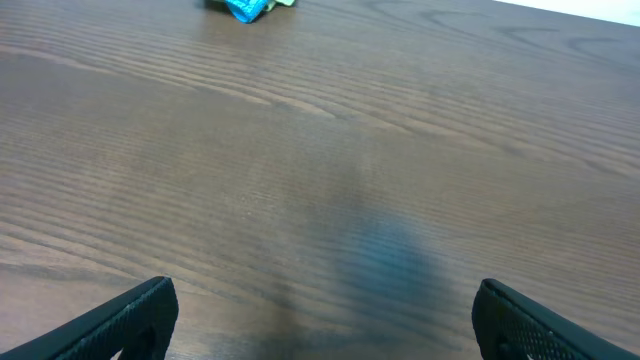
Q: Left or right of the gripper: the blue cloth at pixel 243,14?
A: Pretty sure it's left.
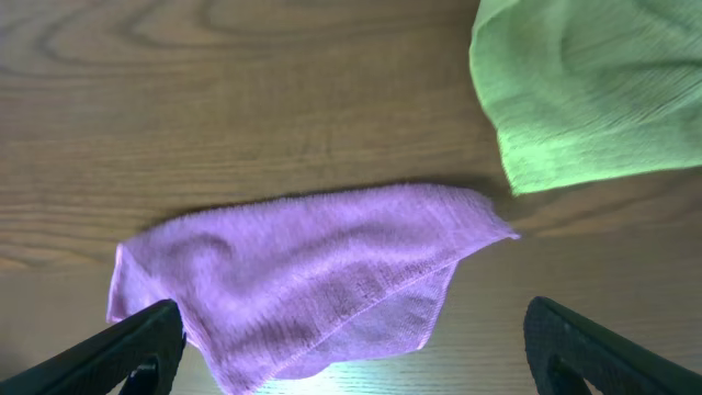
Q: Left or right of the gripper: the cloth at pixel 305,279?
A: Pretty sure it's left.
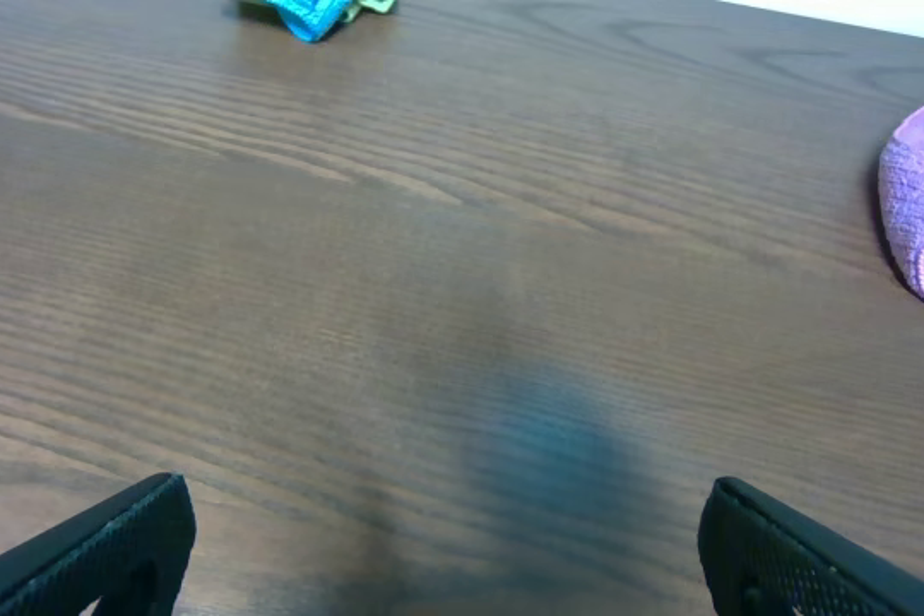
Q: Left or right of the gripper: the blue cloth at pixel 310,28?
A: Pretty sure it's left.
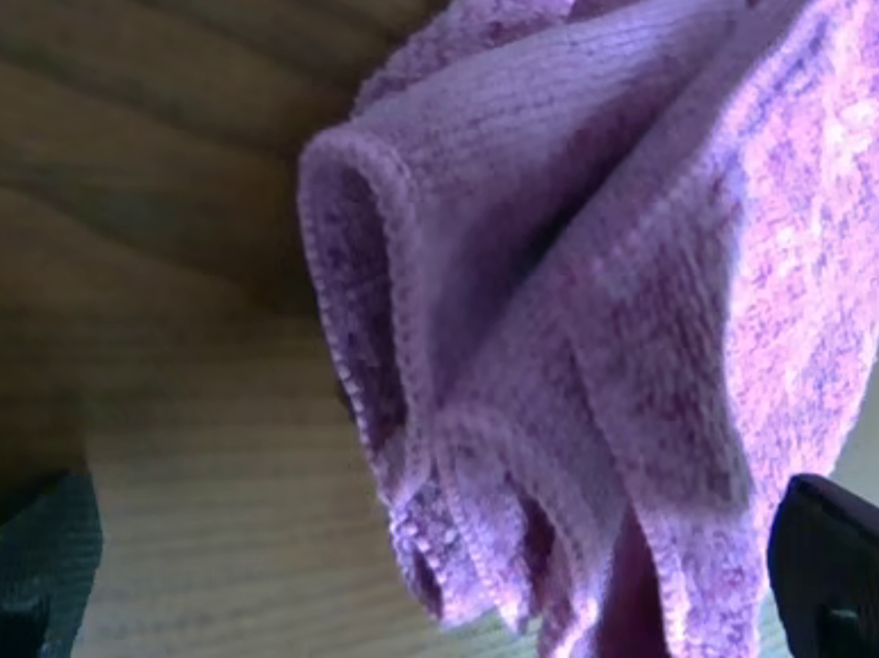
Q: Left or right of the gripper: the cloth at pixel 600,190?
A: Pretty sure it's right.
